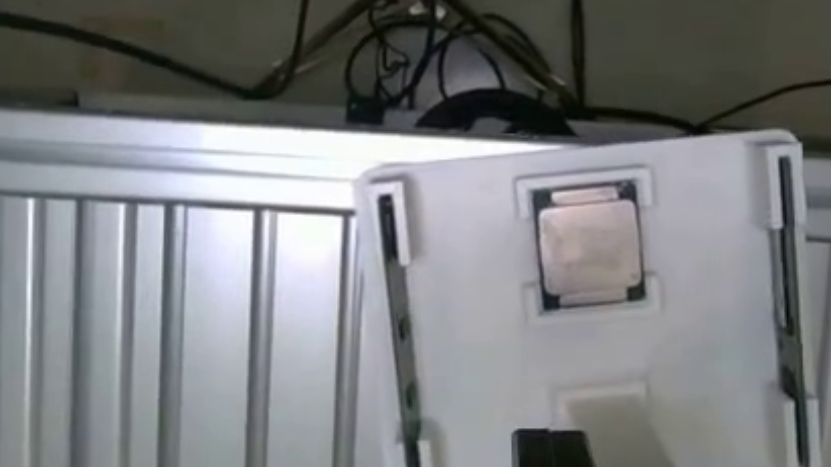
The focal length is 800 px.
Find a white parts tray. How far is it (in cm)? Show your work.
Location: (682, 381)
Edges: (363, 358), (799, 330)
Apparent size = √((799 - 363)² + (358 - 330)²) = 437 px
True size ≈ 19.1 cm
Depth = focal length × true size / apparent size = 800 × 19.1 / 437 = 35.0 cm
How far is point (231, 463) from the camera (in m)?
0.358
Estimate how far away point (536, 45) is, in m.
1.198
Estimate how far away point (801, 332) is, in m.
0.334
